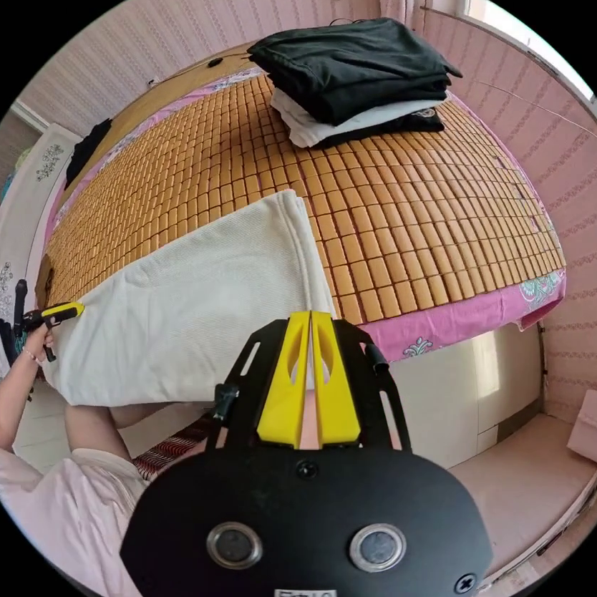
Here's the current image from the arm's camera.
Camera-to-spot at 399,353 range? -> 24.5 cm
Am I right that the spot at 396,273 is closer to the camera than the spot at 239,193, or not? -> yes
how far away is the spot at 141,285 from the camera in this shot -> 29.8 cm
